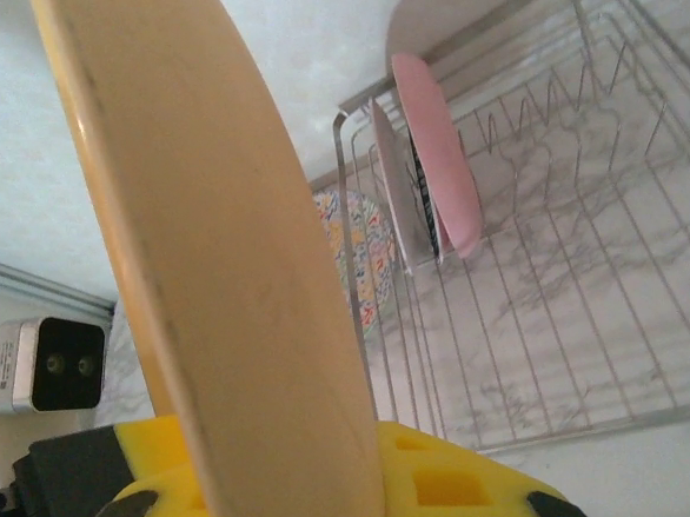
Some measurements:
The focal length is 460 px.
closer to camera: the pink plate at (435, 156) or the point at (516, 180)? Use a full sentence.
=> Looking at the pink plate at (435, 156) and the point at (516, 180), what sits nearer the lens is the pink plate at (435, 156).
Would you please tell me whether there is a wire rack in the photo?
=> Yes, there is a wire rack in the photo.
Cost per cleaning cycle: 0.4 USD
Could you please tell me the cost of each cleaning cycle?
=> Each cleaning cycle costs 0.4 USD.
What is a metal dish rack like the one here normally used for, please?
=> Holding and drying dishes
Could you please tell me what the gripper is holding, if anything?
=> An orange-yellow plate
